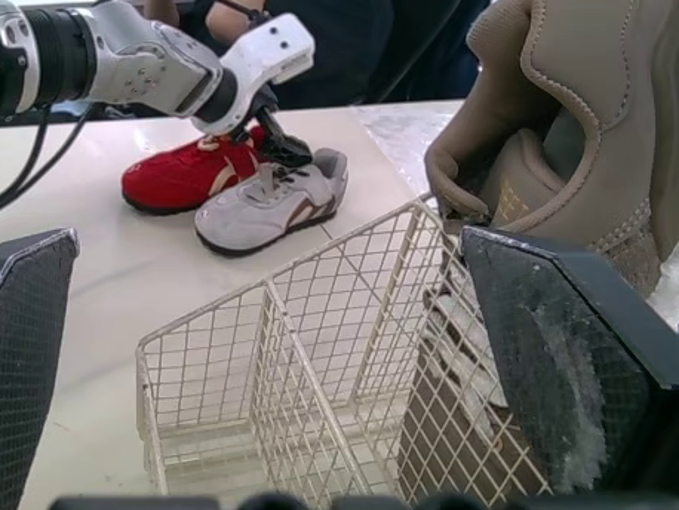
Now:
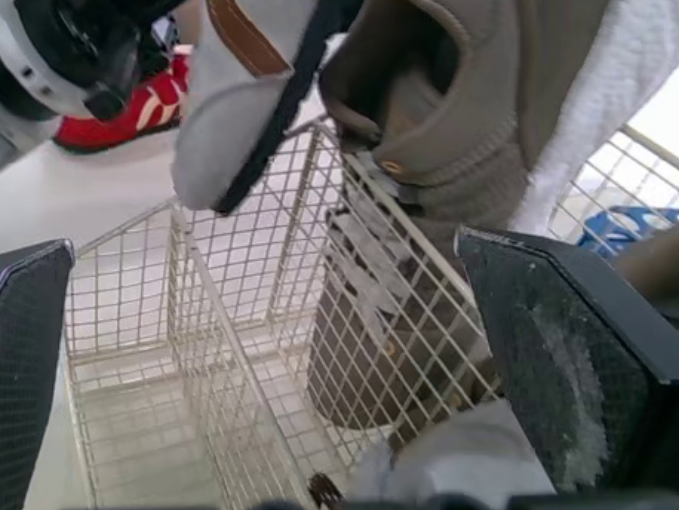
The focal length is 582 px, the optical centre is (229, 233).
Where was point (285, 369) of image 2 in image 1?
[372, 456]
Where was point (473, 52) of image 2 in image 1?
[602, 137]
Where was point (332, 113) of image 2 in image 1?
[438, 192]
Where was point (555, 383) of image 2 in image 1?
on the gripper
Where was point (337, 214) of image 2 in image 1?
[436, 295]
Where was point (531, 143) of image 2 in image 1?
[666, 232]
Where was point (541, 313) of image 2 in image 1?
on the gripper
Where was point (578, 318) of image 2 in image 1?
on the gripper
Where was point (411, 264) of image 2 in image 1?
hidden
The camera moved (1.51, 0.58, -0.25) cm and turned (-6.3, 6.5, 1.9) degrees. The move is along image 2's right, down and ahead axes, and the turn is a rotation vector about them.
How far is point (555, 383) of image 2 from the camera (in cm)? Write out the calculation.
In image 1: it moves with the camera, so can't triangulate
Estimated depth ≈ 7.4 cm
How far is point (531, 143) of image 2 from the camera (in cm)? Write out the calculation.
In image 1: (666, 232)
Lens distortion: too large to triangulate
Estimated depth ≈ 21.4 cm
